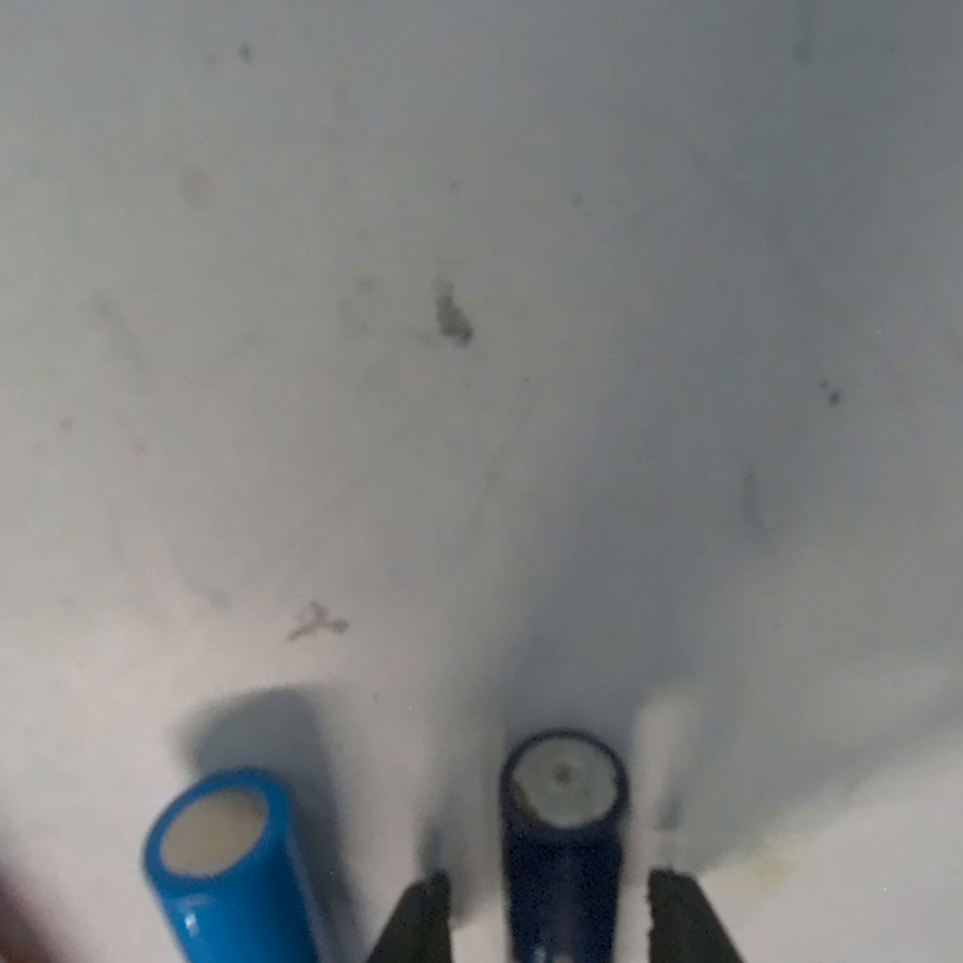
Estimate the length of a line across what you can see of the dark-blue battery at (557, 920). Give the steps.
Actual span ≈ 1.1 cm
Opposite edges: (508, 920), (615, 920)
Apparent span = 615 - 508 = 107 px
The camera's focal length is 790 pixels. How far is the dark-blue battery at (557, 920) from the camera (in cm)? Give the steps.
Depth = focal length · actual span / apparent span = 790 · 1.1 / 107 = 8.1 cm
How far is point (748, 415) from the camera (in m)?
0.071
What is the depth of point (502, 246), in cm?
6.3
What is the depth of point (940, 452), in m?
0.075
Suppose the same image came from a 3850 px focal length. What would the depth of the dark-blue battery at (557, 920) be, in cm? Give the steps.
Depth = focal length · actual span / apparent span = 3850 · 1.1 / 107 = 39.6 cm
